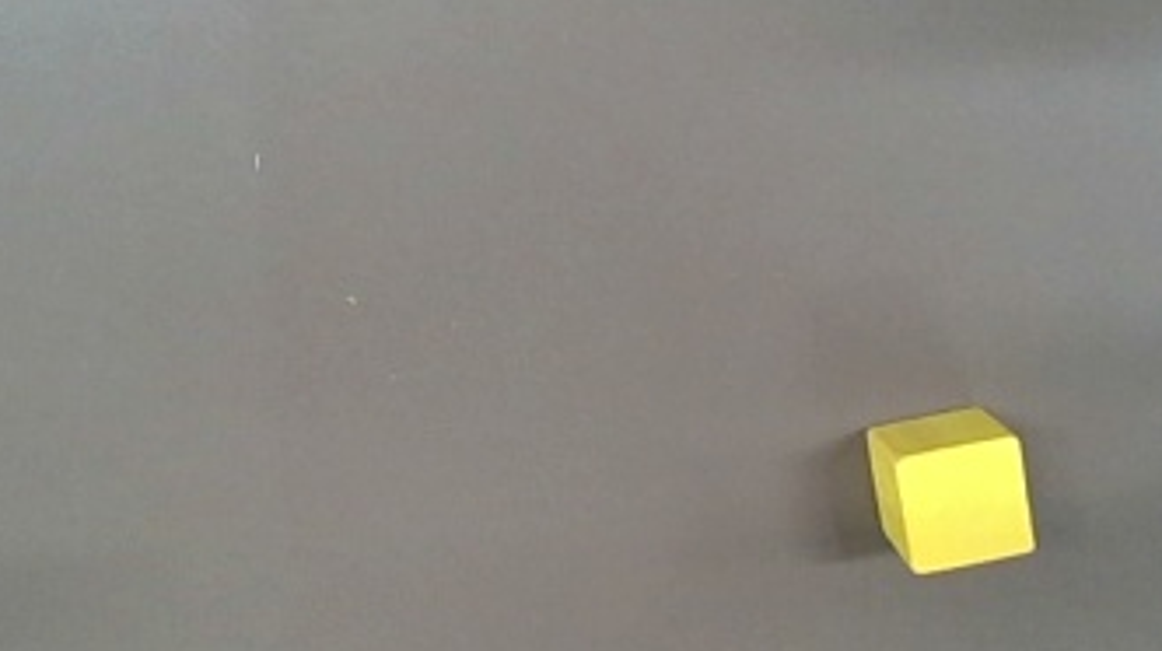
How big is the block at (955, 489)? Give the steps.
Actual size ≈ 6.0 cm
Endpoints: (876, 505), (1027, 475)
Size in the image = √((1027 − 876)² + (505 − 475)²) = 154 px
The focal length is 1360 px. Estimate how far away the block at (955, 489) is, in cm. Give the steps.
Distance = focal length × actual size / size in the image = 1360 × 6.0 / 154 = 53.0 cm
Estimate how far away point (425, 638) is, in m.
0.59
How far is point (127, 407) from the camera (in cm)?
57.2
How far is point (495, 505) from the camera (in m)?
0.58
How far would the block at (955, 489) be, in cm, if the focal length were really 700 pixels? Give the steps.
Distance = focal length × actual size / size in the image = 700 × 6.0 / 154 = 27.3 cm
